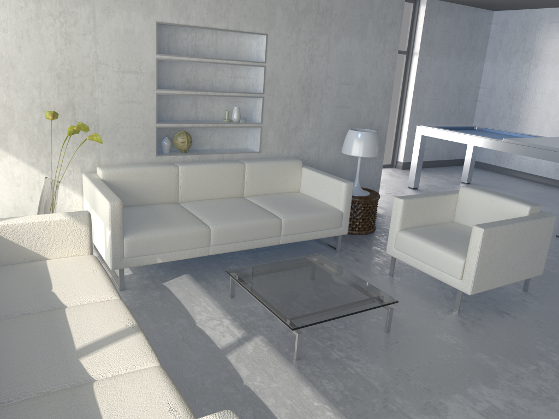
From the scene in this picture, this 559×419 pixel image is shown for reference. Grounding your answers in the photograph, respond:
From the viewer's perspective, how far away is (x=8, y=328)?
1.89 metres

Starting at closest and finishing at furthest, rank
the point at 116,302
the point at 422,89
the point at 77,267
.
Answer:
the point at 116,302 → the point at 77,267 → the point at 422,89

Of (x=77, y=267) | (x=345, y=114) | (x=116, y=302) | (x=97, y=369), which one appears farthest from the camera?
(x=345, y=114)

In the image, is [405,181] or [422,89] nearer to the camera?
[405,181]

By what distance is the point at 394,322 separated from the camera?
9.58 ft

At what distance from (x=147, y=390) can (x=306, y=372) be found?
99 centimetres

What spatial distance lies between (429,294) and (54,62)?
2983mm

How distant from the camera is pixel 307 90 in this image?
434cm

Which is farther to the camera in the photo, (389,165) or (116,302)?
(389,165)

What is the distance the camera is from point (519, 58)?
7427 mm

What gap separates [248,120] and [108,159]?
1322 mm

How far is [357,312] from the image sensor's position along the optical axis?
103 inches

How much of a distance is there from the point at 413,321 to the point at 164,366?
1.50 m

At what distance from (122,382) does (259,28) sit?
10.2ft

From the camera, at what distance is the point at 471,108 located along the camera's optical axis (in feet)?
26.5

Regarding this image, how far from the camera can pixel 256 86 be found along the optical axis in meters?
4.19

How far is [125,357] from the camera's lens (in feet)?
5.80

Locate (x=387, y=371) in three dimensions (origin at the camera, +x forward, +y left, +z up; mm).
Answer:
(2436, -545, -817)

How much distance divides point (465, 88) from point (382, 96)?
3718 mm

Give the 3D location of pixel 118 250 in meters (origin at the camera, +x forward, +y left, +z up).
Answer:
(2.96, 0.99, -0.25)

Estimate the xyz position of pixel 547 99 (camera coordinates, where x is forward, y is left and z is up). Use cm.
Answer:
(712, -394, 162)

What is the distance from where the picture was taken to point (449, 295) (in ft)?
10.9

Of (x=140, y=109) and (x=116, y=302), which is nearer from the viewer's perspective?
(x=116, y=302)
